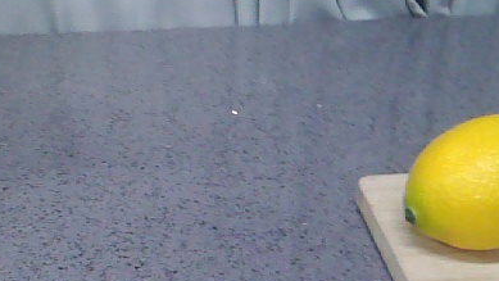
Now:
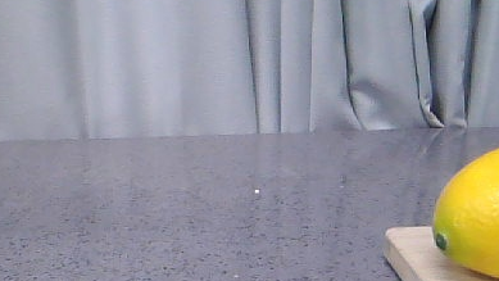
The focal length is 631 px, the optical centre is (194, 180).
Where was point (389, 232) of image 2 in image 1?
[362, 182]
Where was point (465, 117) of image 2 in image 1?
[448, 5]
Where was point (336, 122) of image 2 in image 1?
[317, 10]
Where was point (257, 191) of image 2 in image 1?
[234, 113]
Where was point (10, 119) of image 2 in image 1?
out of view
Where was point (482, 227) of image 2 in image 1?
[452, 209]
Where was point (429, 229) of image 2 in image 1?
[401, 177]
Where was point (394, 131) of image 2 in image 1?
[375, 22]
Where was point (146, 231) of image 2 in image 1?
[126, 167]
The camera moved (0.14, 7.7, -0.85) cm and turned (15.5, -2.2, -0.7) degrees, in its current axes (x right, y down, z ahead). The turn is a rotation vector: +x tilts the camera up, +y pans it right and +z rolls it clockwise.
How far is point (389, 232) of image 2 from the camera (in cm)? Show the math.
Match in image 1: (362, 182)
Lens distortion: small
With the camera's turn undone = (362, 182) rotated by (-15.5, 2.2, 0.7) degrees = (394, 361)
Shift in y = 361 − 232 = 129 px
Pixels from centre = 361 − 180 = 181 px
Depth = (focal length × move down − pixels from centre × move ahead) ÷ shift = (631 × 7.7 − 181 × (-0.85)) ÷ 129 = (4858.7 − (-153.85)) ÷ 129 = 5012.55 ÷ 129 = 38.9 cm
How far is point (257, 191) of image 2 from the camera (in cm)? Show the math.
Match in image 1: (234, 113)
Lens distortion: small
With the camera's turn undone = (234, 113) rotated by (-15.5, 2.2, 0.7) degrees = (259, 286)
Shift in y = 286 − 191 = 95 px
Pixels from centre = 286 − 180 = 106 px
Depth = (focal length × move down − pixels from centre × move ahead) ÷ shift = (631 × 7.7 − 106 × (-0.85)) ÷ 95 = (4858.7 − (-90.1)) ÷ 95 = 4948.8 ÷ 95 = 52.1 cm
